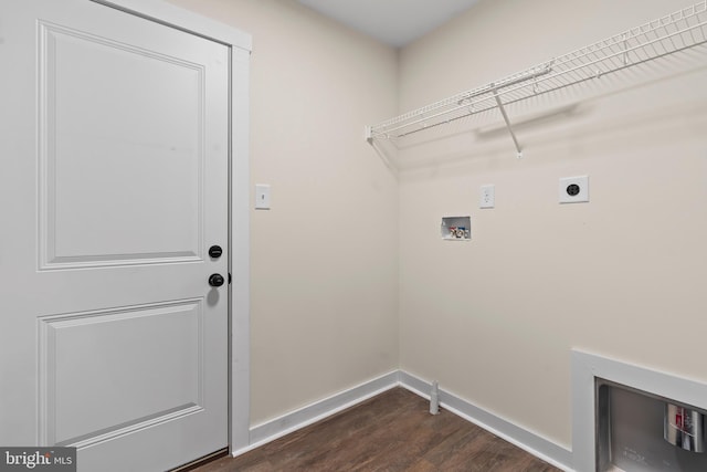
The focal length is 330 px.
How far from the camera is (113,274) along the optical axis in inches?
51.8

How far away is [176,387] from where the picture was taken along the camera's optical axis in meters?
1.46

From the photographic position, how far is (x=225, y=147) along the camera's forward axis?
5.10 ft

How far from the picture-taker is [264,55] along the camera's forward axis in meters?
1.67

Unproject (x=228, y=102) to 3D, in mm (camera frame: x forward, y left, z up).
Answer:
(1559, 588, 627)

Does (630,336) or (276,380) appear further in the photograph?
(276,380)

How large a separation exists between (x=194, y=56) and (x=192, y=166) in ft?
1.58

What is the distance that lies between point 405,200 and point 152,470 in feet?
6.28

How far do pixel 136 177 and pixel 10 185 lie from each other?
37cm

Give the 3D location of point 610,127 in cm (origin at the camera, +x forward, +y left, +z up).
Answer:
(135, -105, 44)

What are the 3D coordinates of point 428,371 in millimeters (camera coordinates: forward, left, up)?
(2117, -475, -865)

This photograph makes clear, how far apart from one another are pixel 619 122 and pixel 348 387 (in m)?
1.90

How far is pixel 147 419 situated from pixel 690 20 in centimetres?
257

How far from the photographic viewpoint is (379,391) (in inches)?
85.2

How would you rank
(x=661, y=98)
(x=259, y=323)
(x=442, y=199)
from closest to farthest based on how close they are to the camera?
(x=661, y=98), (x=259, y=323), (x=442, y=199)

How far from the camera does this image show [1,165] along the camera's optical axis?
112cm

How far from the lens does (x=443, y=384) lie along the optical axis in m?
2.02

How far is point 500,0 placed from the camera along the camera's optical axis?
171 centimetres

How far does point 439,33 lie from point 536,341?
5.95ft

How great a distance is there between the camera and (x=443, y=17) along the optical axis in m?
1.92

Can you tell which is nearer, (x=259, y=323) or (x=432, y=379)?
(x=259, y=323)

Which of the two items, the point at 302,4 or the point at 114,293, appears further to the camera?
the point at 302,4

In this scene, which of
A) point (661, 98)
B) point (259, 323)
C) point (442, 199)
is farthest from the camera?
point (442, 199)
